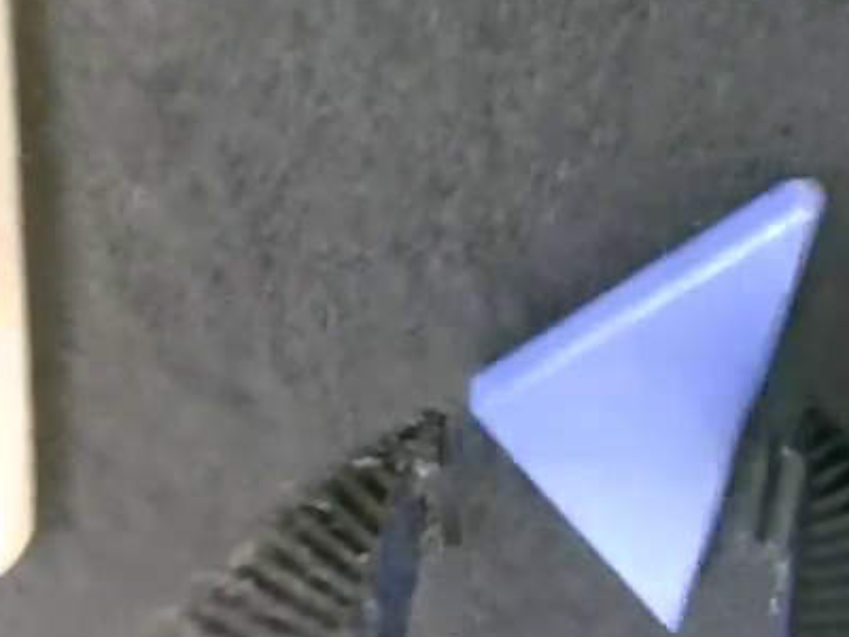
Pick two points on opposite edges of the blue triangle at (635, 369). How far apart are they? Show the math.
Physical size ~ 2.8 cm
Edges: (538, 335), (752, 410)
Size in pixels = sqrt((752 - 538)**2 + (410 - 335)**2) = 227 px
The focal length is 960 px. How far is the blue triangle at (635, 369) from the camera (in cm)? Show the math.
Depth = focal length * physical size / size in pixels = 960 * 2.8 / 227 = 11.8 cm
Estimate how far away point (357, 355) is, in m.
0.126
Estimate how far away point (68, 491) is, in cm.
13.9
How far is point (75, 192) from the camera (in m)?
0.117
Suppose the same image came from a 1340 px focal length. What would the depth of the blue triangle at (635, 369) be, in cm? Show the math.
Depth = focal length * physical size / size in pixels = 1340 * 2.8 / 227 = 16.5 cm
